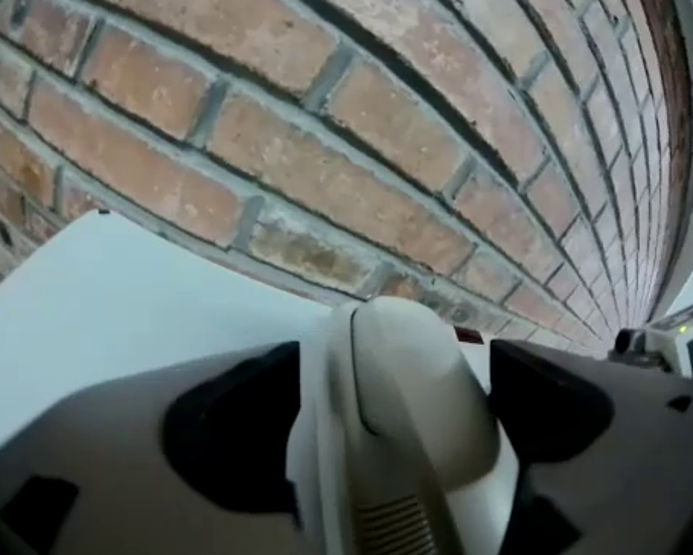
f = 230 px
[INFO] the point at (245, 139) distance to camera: 125 millimeters
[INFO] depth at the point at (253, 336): 176 millimeters
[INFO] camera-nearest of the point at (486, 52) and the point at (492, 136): The point at (486, 52)
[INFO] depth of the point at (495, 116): 120 millimeters
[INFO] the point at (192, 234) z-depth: 160 millimeters
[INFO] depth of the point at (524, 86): 103 millimeters
